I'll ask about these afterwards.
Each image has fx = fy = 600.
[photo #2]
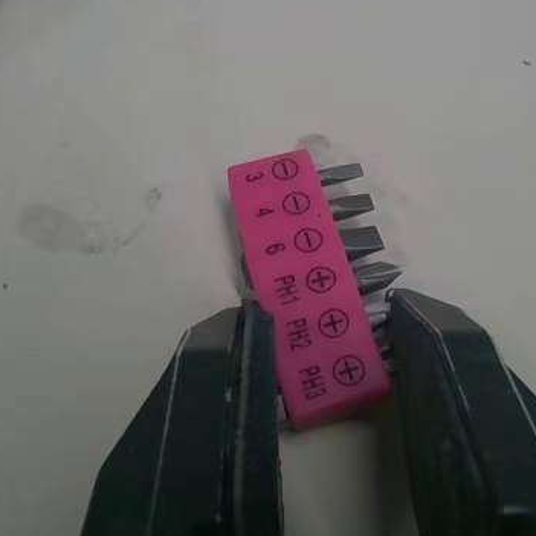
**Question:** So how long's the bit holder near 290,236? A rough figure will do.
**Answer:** 45 mm

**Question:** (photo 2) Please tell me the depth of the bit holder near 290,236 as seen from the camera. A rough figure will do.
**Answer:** 100 mm

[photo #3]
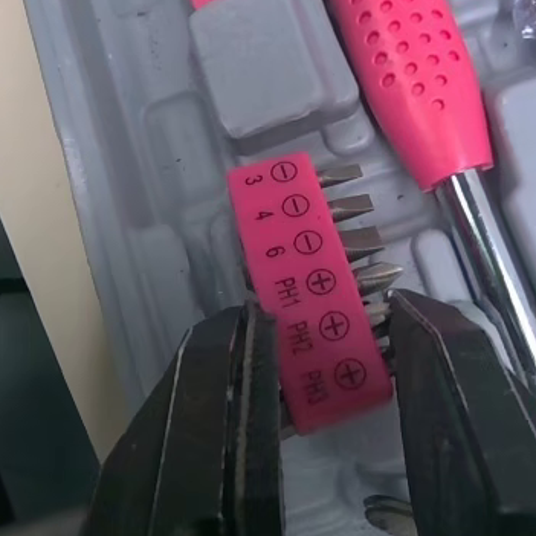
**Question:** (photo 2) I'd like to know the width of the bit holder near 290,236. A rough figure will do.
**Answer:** 16 mm

